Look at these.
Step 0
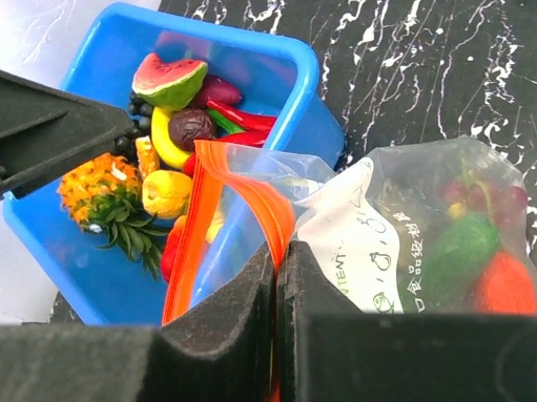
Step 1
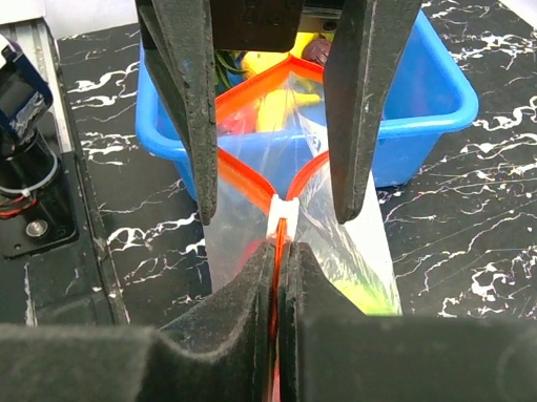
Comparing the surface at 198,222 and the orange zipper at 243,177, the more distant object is the surface at 198,222.
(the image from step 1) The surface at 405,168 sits 47.0 centimeters from the camera.
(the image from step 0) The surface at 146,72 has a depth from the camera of 57.0 centimeters.
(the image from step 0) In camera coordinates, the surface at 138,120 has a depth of 62.6 centimeters.
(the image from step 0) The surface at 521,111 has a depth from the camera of 36.3 centimeters.
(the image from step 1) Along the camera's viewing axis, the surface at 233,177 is 18.9 centimeters out.
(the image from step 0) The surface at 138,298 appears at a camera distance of 49.2 centimeters.
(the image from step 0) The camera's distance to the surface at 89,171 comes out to 56.9 centimeters.
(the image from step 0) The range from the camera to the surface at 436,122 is 40.9 centimeters.
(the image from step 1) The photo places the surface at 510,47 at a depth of 66.7 centimeters.
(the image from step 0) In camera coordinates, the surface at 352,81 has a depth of 48.1 centimeters.
